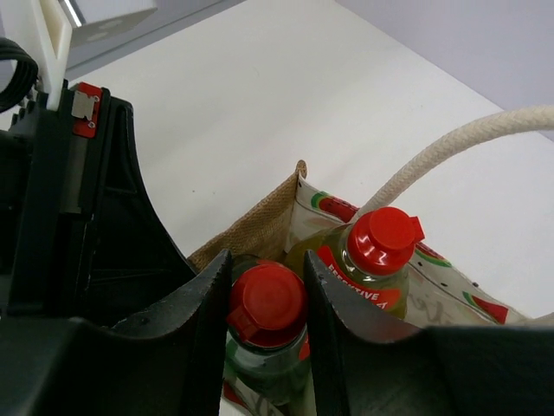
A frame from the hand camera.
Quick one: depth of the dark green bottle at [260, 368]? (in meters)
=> Roughly 0.140 m.
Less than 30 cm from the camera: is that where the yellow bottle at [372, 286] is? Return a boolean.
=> True
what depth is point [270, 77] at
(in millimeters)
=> I'd say 484 mm.
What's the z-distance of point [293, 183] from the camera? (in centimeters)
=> Depth: 20.6 cm.
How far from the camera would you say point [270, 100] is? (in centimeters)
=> The camera is 46.0 cm from point [270, 100].
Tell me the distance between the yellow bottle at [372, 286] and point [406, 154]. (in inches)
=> My estimate is 12.4 in.
